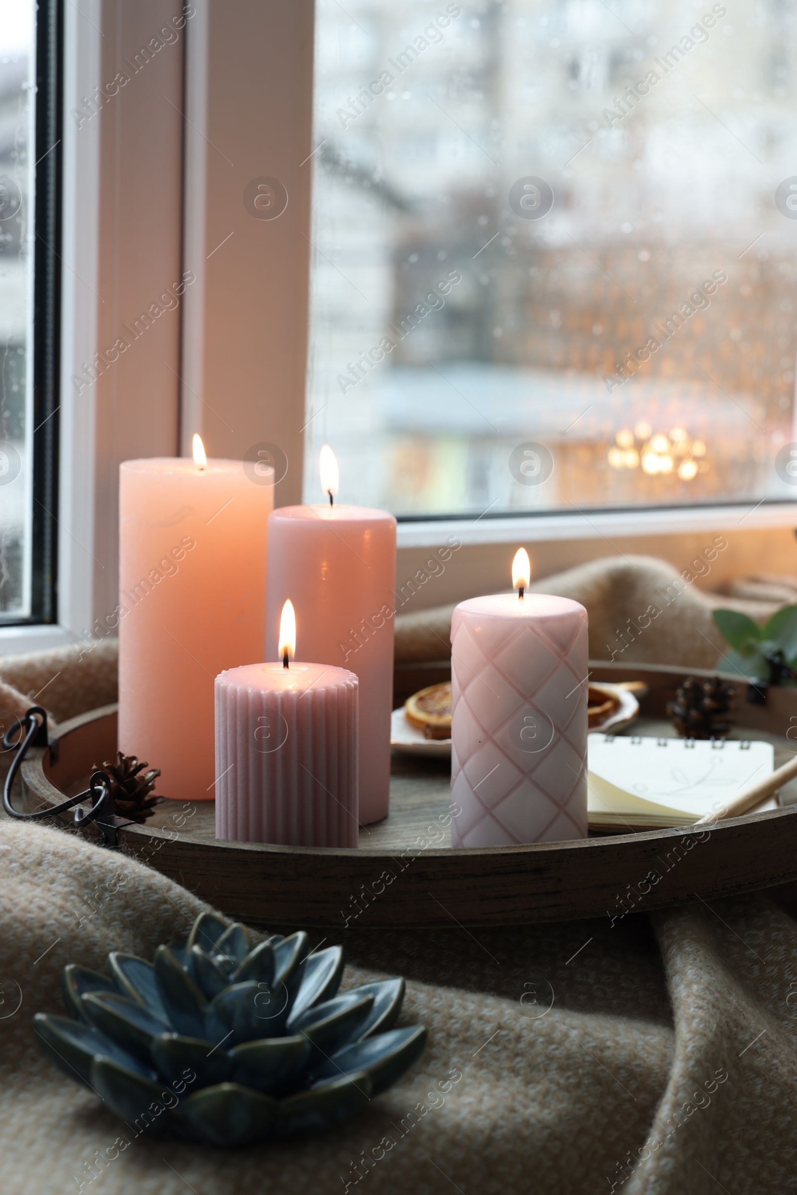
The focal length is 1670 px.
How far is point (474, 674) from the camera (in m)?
0.778
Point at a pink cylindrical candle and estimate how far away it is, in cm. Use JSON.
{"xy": [187, 606], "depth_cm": 85.4}
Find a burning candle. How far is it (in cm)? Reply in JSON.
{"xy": [340, 606], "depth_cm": 82.0}
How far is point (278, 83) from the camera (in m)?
1.007
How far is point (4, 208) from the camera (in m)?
0.978
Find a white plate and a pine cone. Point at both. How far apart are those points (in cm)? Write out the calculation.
White plate: pixel (441, 746), depth: about 90.6 cm
Pine cone: pixel (703, 708), depth: about 96.5 cm
Difference in the image plane: about 15.4 cm
Depth difference = 96.5 - 90.6 = 5.9 cm
Distance = sqrt(difference in the image plane^2 + depth difference^2) = sqrt(15.4^2 + 5.9^2) = 16.5 cm
